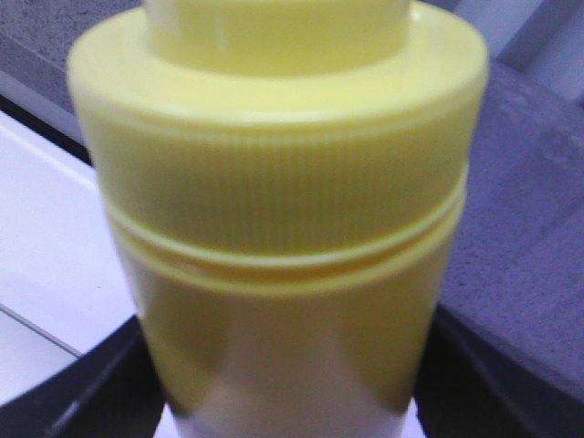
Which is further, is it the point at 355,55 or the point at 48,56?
the point at 48,56

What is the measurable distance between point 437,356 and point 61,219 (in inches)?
14.82

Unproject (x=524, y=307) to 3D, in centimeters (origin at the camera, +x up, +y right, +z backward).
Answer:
(-8.0, 19.0, -36.6)

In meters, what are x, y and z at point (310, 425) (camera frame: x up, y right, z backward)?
(-0.037, 0.004, -0.077)

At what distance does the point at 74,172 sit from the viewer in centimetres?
42.7

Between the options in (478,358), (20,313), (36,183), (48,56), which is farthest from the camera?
(36,183)

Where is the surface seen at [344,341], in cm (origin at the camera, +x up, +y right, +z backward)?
(-2.0, 0.8, -6.7)

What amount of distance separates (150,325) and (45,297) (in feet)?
1.03

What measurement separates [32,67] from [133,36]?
15.44 inches

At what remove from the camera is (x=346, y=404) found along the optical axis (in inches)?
2.99

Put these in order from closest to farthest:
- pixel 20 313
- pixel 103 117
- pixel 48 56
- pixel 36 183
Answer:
pixel 103 117, pixel 20 313, pixel 48 56, pixel 36 183

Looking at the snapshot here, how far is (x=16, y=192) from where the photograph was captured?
0.39 meters

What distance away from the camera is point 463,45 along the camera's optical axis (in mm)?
96

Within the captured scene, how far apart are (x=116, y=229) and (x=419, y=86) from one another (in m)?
0.05

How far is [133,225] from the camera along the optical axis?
63mm

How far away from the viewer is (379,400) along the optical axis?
7.0cm

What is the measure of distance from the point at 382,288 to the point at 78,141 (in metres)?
0.44

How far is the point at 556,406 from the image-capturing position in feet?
0.22

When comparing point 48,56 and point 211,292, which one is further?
point 48,56

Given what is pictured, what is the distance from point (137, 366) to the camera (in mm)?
84

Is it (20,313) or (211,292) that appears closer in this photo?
(211,292)

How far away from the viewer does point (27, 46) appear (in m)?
0.38

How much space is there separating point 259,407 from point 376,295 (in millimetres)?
28
